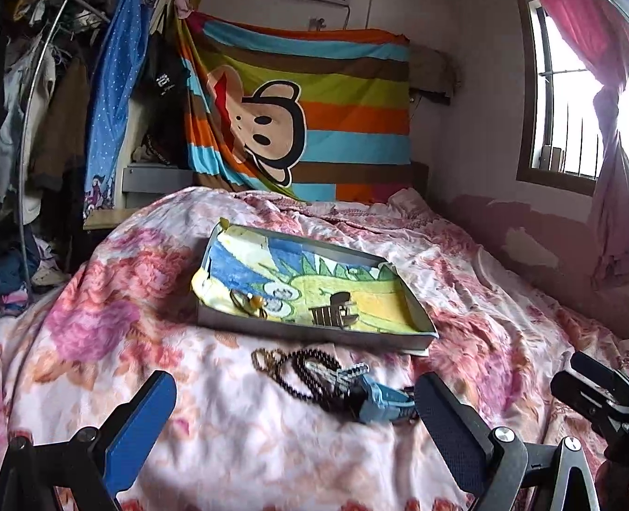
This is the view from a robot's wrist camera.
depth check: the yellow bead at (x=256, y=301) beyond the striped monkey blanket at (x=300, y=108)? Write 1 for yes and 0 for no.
0
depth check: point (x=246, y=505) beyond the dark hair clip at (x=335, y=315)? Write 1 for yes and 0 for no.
0
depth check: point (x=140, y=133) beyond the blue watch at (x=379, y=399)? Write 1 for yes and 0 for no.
1
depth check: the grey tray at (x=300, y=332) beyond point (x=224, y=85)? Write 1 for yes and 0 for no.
0
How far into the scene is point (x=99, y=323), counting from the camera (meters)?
approx. 0.260 meters
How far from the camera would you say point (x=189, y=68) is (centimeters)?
approx. 114.1 centimeters
